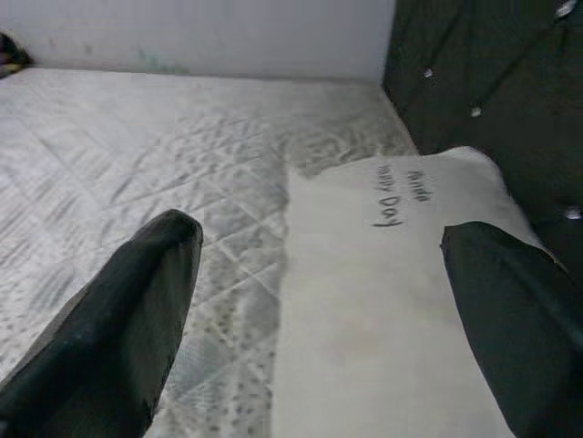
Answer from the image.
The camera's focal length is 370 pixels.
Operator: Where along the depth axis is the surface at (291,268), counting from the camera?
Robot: 46.3 cm.
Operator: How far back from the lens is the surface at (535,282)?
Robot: 7.0 cm.
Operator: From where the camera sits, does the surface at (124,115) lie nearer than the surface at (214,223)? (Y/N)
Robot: N.
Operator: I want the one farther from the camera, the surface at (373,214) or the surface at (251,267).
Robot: The surface at (251,267).
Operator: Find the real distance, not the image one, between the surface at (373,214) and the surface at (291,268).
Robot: 12.1 cm.
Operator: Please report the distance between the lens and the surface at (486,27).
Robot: 62.3 cm.
